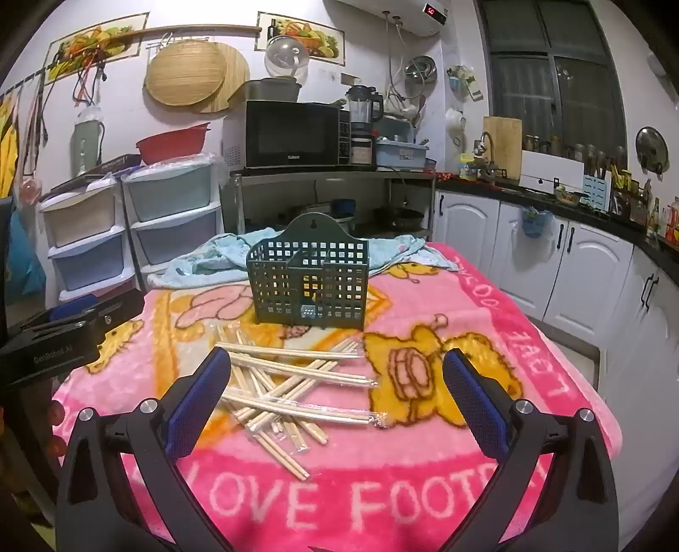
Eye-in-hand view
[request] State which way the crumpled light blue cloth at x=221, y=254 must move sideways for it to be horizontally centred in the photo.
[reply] right
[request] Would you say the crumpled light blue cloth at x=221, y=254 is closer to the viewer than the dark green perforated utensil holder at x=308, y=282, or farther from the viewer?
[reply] farther
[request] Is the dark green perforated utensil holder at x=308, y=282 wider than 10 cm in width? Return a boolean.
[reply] true
